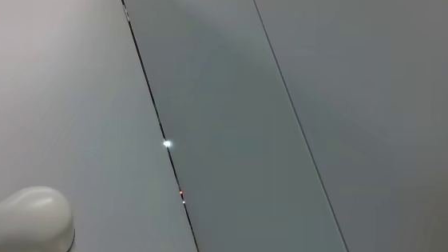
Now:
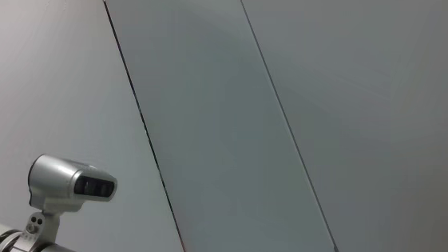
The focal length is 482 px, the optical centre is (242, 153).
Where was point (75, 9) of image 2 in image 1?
[101, 27]
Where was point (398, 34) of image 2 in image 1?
[416, 58]
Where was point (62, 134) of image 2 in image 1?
[86, 147]
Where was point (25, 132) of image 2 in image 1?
[52, 144]
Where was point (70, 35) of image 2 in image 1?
[96, 52]
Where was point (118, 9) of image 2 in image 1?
[142, 27]
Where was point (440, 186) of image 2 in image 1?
out of view
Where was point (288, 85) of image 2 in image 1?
[307, 104]
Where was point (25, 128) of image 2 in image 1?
[51, 141]
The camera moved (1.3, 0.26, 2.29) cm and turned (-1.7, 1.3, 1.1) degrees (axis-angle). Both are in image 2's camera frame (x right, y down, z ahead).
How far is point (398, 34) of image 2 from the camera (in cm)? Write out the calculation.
Match in image 1: (416, 58)
Lens distortion: small
With the camera's turn undone = (416, 58) rotated by (1.7, -1.3, -1.1) degrees = (403, 41)
Parallax in y = 41 − 34 = 7 px, too small to triangulate
Depth ≈ 56.0 cm
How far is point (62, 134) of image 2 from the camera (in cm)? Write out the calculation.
Match in image 1: (86, 147)
Lens distortion: small
With the camera's turn undone = (86, 147) rotated by (1.7, -1.3, -1.1) degrees = (73, 136)
Parallax in x = 73 − 62 = 11 px
Pixels from centre = 73 − 242 = -169 px
Depth = (focal length × move right − pixels from centre × move ahead) ÷ parallax = (482 × 1.3 − (-169) × 2.29) ÷ 11 = (626.6 − (-387.01)) ÷ 11 = 1013.61 ÷ 11 = 92.1 cm
